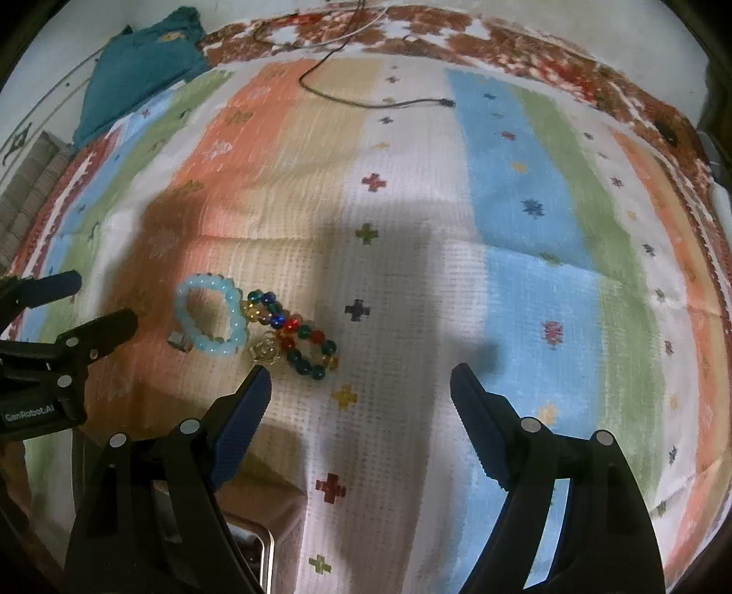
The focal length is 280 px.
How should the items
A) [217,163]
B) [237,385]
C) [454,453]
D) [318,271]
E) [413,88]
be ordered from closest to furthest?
[454,453], [237,385], [318,271], [217,163], [413,88]

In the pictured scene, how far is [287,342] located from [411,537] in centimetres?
14.5

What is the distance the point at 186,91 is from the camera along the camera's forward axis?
342 millimetres

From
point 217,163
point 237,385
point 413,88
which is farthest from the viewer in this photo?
point 413,88

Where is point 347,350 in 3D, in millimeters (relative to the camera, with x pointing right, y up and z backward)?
(-11, -31, -170)

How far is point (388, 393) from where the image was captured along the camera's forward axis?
0.158 metres

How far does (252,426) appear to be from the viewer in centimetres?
8.8

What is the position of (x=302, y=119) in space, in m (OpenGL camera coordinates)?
(-0.071, 0.203, -0.267)

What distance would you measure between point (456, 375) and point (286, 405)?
0.104 m

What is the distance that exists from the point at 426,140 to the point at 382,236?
13.3cm

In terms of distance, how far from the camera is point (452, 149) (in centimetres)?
23.9

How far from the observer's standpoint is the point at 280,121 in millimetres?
268

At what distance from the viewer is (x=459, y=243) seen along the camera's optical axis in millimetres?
185

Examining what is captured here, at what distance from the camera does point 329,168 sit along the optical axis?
0.751ft

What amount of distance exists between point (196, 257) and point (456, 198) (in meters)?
0.220

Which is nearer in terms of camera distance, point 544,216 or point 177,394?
point 177,394

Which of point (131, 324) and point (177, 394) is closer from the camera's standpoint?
point (131, 324)

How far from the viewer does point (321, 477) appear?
0.139m

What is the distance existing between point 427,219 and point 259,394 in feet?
0.540

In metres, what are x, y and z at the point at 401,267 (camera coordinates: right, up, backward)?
(0.024, 0.021, -0.187)

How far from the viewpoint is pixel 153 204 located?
0.220 m

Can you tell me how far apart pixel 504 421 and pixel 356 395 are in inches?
3.92

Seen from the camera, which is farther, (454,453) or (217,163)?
(217,163)
